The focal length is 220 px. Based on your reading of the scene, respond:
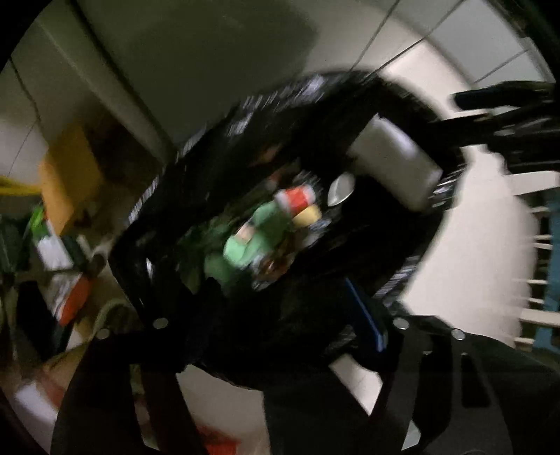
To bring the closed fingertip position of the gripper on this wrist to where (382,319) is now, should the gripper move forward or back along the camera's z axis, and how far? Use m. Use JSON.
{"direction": "back", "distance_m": 0.050}

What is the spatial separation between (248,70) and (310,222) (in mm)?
430

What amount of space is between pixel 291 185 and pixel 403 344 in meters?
0.500

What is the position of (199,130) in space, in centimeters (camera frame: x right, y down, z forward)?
(-6.8, -8.2, 15.8)

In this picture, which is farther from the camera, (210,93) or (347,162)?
(347,162)

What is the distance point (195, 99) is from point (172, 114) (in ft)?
0.066

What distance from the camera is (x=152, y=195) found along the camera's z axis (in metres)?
0.133

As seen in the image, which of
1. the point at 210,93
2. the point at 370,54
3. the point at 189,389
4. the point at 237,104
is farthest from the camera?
the point at 189,389

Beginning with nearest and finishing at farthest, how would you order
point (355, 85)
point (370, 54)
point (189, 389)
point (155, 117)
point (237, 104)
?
point (155, 117), point (237, 104), point (355, 85), point (370, 54), point (189, 389)

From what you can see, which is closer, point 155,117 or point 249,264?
point 155,117

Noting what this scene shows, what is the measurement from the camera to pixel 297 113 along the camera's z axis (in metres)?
0.200

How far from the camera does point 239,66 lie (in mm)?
127

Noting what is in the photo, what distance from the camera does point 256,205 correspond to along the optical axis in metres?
0.509

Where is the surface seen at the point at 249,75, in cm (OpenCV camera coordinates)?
(-2.6, -12.8, 14.6)

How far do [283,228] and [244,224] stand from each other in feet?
0.313

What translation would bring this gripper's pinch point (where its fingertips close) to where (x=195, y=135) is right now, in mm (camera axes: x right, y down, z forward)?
(-70, -111, 25)

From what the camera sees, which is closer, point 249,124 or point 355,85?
point 249,124

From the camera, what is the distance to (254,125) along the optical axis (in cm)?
17.8

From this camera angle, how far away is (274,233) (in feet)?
1.726

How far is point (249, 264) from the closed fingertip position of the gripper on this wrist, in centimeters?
38.5

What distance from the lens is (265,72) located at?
158 millimetres

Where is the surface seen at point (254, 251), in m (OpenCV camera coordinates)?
(-0.062, 0.054, 0.513)

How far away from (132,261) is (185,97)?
125 mm

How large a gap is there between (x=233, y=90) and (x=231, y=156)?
6.1 cm

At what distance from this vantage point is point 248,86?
0.528 ft

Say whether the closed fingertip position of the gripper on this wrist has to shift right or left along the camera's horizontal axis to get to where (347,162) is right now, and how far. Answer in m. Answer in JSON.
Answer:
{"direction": "right", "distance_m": 0.159}

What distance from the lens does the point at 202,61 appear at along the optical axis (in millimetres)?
95
